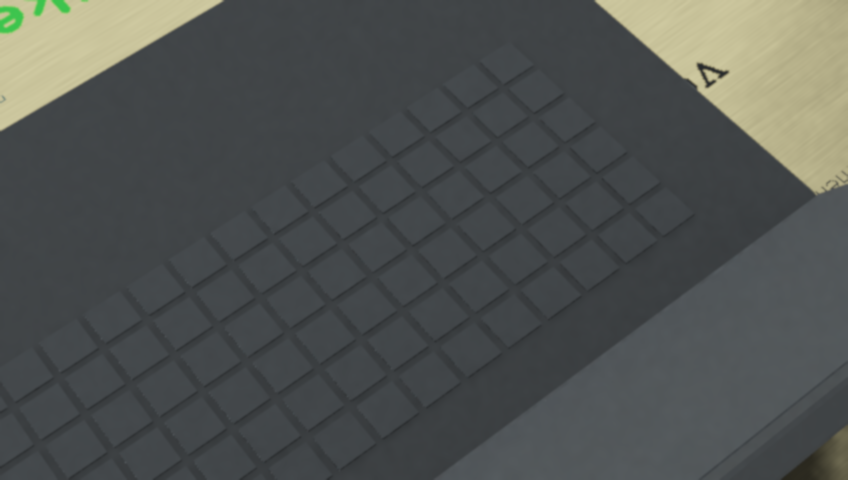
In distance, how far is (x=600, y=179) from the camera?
1.860ft

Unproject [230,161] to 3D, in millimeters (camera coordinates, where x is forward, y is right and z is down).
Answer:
(580, -77, -31)

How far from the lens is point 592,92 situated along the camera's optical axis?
59.0 cm

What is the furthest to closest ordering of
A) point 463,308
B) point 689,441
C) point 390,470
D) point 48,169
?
point 48,169 → point 463,308 → point 390,470 → point 689,441

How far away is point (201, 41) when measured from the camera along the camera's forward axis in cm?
61.4

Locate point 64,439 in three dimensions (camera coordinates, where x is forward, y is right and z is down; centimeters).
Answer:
(51.6, -12.8, 7.1)

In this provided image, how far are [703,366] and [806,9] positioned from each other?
273 mm

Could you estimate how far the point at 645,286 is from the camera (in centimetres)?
54.0

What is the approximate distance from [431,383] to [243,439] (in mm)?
70

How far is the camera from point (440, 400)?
51.9cm

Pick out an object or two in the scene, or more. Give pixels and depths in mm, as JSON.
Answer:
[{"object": "laptop", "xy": [410, 259], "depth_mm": 550}]

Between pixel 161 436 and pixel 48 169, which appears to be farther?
pixel 48 169

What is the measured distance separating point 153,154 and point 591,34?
18.7 cm

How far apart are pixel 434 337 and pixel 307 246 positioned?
0.063m

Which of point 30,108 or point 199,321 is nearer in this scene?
point 199,321

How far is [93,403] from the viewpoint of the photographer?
523mm

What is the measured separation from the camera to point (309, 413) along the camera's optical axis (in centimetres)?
51.7

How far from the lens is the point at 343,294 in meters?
0.544
